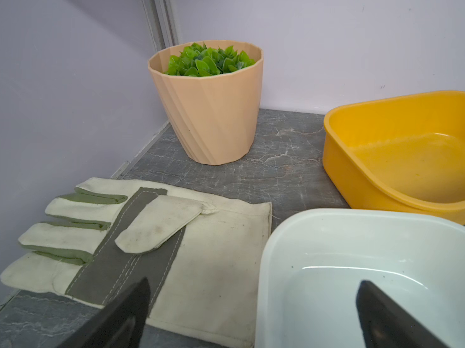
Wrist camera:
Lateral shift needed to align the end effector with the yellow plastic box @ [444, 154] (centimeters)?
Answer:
right: 28.4 centimeters
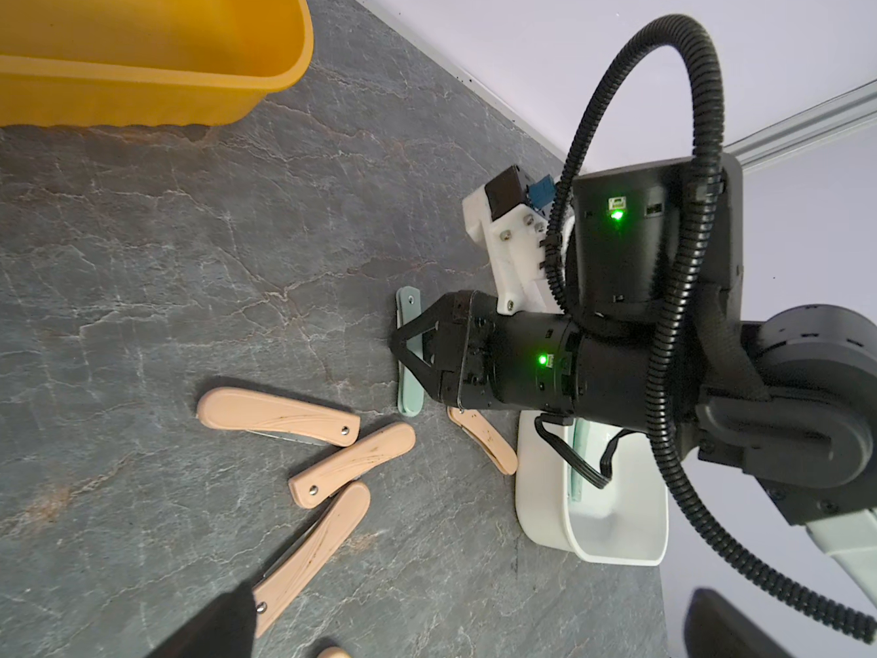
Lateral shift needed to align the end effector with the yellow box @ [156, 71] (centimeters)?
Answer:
left: 13.0 centimeters
